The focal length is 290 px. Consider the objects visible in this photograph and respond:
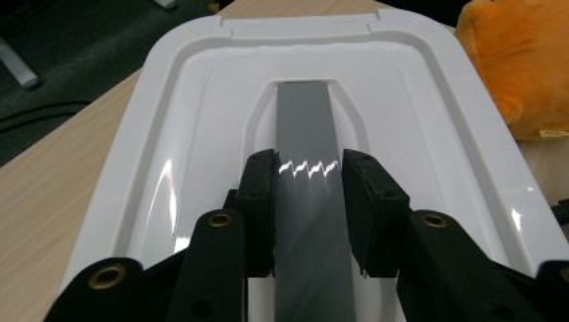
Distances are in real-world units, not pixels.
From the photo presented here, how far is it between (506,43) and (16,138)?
5.011 feet

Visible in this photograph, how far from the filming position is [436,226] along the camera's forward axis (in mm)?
66

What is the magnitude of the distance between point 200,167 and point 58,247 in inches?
7.67

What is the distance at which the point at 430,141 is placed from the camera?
139 mm

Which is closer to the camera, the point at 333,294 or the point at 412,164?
the point at 333,294

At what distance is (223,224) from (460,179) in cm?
10.6

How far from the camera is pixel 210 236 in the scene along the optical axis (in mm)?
62

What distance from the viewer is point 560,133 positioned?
0.738ft

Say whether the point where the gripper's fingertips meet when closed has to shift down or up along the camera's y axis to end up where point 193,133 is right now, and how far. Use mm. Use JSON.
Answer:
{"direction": "up", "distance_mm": 22}

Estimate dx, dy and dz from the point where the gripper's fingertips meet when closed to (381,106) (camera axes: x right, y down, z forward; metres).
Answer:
(0.043, -0.037, 0.044)

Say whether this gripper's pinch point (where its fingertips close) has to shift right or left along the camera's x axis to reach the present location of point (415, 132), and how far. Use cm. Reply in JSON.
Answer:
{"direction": "right", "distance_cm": 5.5}

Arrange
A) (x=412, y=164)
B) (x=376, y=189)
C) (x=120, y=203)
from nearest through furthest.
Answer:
(x=376, y=189) < (x=120, y=203) < (x=412, y=164)

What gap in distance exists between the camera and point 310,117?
11.8 cm

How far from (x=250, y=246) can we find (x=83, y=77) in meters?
1.580

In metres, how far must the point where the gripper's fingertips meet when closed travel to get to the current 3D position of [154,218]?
0.065

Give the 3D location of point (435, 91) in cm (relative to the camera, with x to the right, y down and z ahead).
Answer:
(8.5, -3.9, 16.3)

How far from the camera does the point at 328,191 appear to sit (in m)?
0.096

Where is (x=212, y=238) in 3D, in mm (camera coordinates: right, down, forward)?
(-15, 16, 62)

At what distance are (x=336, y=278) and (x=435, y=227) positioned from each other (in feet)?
0.101

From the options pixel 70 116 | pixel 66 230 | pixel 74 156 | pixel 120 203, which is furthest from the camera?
pixel 70 116

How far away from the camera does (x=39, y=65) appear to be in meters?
1.366

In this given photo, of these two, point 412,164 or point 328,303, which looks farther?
point 412,164

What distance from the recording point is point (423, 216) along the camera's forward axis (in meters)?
0.069

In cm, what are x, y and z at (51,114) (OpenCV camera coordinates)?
(-96.6, -19.3, 119.7)

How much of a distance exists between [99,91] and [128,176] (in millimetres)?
1388

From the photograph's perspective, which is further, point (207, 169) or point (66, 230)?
point (66, 230)

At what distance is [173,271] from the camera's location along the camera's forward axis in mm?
65
